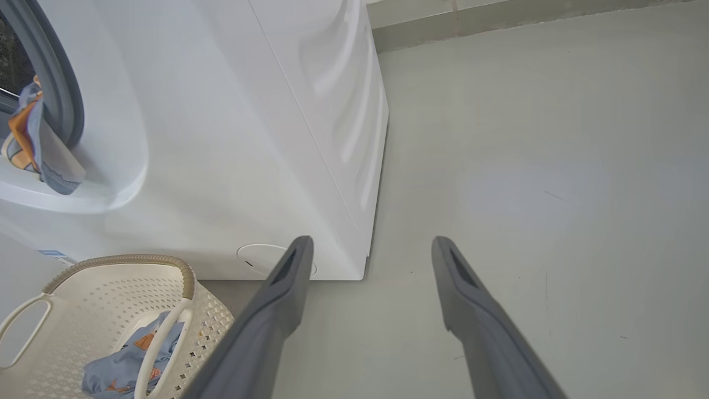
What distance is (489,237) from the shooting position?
422 millimetres

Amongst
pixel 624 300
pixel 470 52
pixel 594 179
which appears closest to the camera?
pixel 624 300

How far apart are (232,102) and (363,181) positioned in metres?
0.252

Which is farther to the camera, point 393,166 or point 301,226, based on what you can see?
point 393,166

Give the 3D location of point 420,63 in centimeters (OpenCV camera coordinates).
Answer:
(17.7, -36.5, 78.6)

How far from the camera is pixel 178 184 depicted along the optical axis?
293 millimetres

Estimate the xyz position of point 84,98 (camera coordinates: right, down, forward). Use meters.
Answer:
(-0.230, -0.086, 0.248)

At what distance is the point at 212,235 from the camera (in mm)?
369

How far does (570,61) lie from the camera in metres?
0.606

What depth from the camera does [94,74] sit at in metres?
0.226

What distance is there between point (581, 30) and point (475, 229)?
24.35 inches

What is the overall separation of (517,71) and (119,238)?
31.55 inches

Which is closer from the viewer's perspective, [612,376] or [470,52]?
[612,376]

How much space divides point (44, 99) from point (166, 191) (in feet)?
0.410

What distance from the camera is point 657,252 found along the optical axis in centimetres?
34.0

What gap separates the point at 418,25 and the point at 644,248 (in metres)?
0.710

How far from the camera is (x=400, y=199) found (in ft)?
1.687

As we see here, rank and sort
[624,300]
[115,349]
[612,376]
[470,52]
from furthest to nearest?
[470,52] → [115,349] → [624,300] → [612,376]

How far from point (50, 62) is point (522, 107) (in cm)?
66.5

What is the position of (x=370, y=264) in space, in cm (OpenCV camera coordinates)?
(2.6, 9.8, 45.2)

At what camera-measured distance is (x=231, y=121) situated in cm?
22.2

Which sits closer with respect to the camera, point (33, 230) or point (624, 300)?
point (624, 300)

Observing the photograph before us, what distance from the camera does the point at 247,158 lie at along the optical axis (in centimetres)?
25.2
